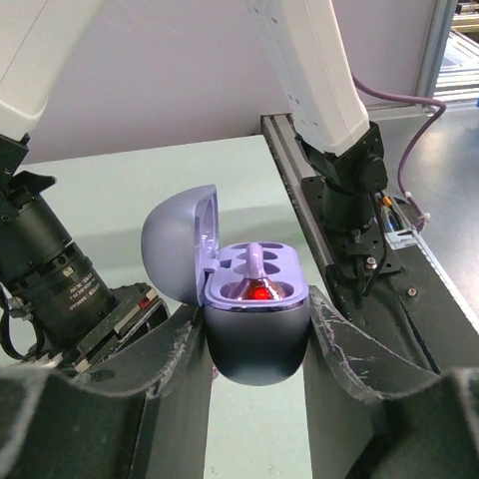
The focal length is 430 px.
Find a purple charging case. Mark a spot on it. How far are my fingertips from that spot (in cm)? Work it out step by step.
Where the fingertips would meet: pixel (261, 295), depth ≈ 14.9 cm
Purple charging case: pixel (255, 329), depth ≈ 10.2 cm
Ahead = object depth − fingertip depth = 10.2 − 14.9 = -4.7 cm
Right of the fingertips ≈ -0.1 cm
Down from the fingertips ≈ 0.2 cm
Distance = √(ahead² + right² + down²) = √((-4.7)² + (-0.1)² + 0.2²) = 4.7 cm
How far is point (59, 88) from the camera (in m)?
0.663
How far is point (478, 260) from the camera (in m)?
0.502
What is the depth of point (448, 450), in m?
0.037
